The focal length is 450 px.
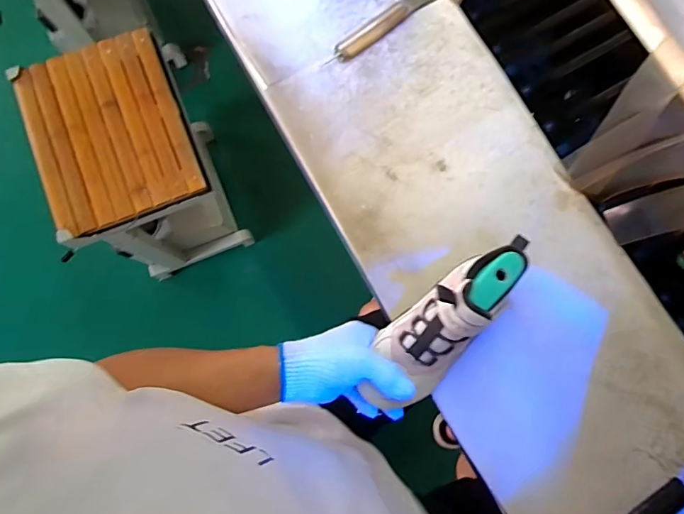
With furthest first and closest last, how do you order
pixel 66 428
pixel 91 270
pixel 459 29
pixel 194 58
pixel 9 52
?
pixel 194 58, pixel 91 270, pixel 9 52, pixel 459 29, pixel 66 428

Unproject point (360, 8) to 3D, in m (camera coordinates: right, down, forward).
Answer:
(0.026, -0.350, 0.623)

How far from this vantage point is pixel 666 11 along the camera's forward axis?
0.372 m

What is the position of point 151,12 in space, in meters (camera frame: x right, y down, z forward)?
(-0.586, -0.752, 1.374)

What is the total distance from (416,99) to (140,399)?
1.576 ft

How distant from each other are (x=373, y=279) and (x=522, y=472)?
287 millimetres

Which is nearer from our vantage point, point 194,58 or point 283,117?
point 283,117

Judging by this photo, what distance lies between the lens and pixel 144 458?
0.932ft

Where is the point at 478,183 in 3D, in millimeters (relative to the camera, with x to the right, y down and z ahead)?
(177, -95, 574)

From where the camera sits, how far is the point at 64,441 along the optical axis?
260mm

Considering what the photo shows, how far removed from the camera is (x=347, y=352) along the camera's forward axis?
1.552 feet

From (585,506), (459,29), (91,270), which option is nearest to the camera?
(585,506)

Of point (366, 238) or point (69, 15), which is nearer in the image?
point (366, 238)

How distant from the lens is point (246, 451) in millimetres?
361

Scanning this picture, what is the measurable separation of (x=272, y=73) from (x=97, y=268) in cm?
93.5

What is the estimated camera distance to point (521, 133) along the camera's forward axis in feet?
1.928

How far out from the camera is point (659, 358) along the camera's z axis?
1.765ft

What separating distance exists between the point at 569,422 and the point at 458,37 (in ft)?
1.704

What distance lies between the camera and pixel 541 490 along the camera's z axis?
52.5 cm

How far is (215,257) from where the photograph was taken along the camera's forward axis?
4.424 feet

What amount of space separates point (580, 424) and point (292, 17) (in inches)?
25.61

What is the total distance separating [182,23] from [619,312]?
147.0 cm

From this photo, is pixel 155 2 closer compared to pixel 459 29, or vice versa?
pixel 459 29
